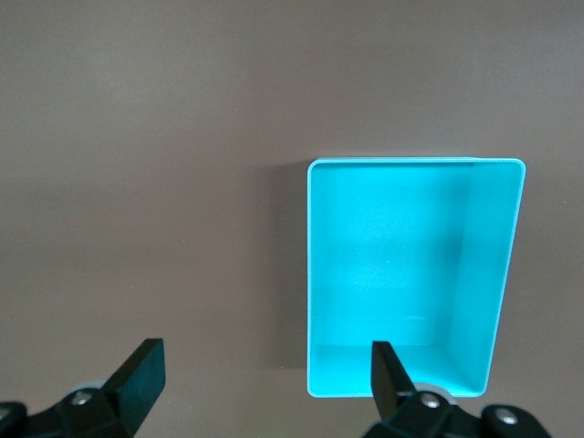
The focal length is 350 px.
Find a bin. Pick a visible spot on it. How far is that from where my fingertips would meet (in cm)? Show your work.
Where the fingertips would meet: pixel (270, 349), depth: about 16.4 cm
Bin: pixel (497, 273), depth: about 43.6 cm
Forward = object depth - fingertip depth = 43.6 - 16.4 = 27.2 cm
Right of the fingertips: about 26.4 cm
Down from the fingertips: about 0.6 cm
Straight-line distance = sqrt(forward^2 + right^2 + down^2) = sqrt(27.2^2 + 26.4^2 + 0.6^2) = 37.9 cm
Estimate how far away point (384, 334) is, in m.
0.559
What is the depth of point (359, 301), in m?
0.545
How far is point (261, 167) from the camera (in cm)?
49.4
